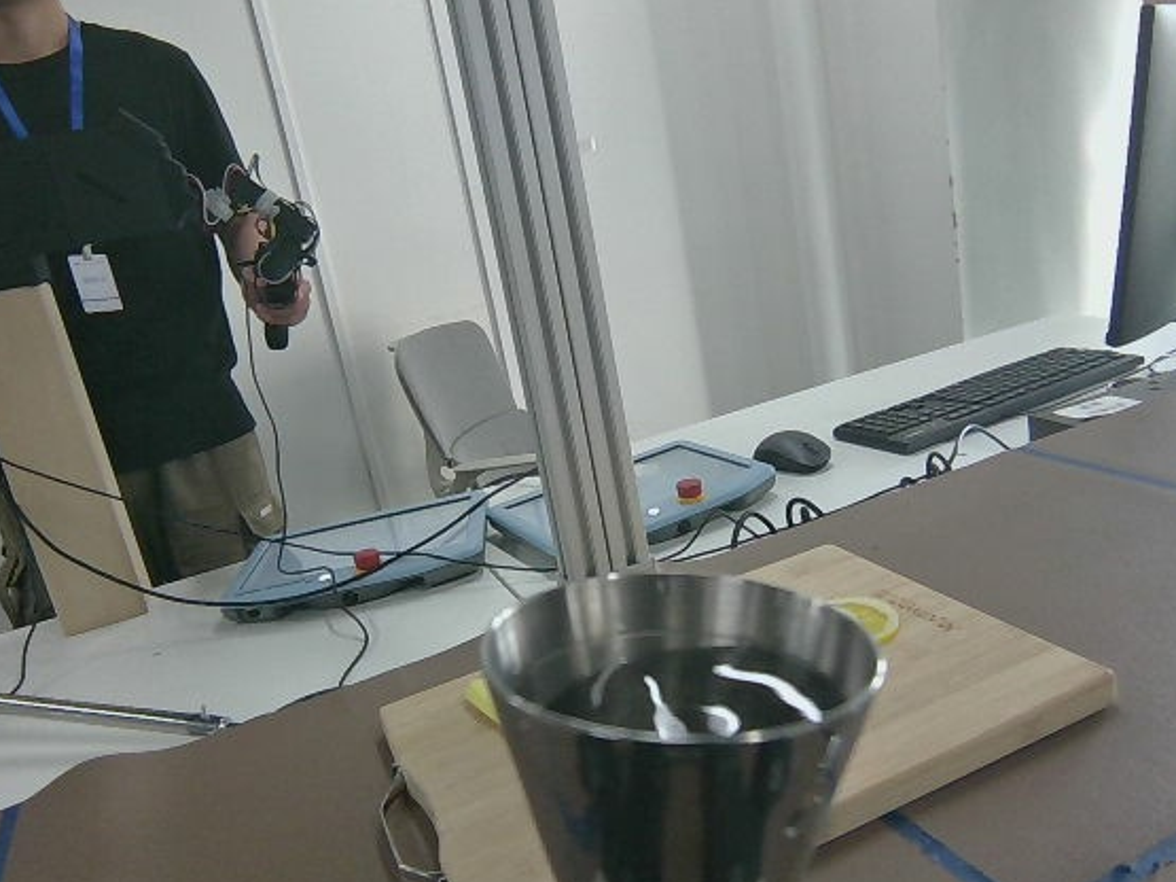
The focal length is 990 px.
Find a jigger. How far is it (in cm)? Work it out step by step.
Pixel: (685, 796)
Edge pixels: (513, 764), (848, 764)
Span in pixels = 848 − 513 = 335 px
Actual span ≈ 6.1 cm
Distance from the camera = focal length × actual span / span in pixels = 990 × 6.1 / 335 = 18.0 cm
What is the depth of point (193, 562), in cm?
153.8
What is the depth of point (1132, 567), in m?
0.62
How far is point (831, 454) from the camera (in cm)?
124.0
